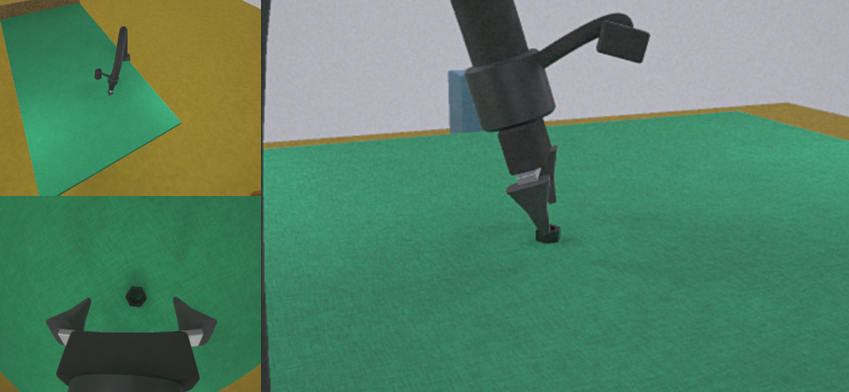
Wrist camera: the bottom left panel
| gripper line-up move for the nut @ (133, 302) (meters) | 0.00 right / 0.01 down |
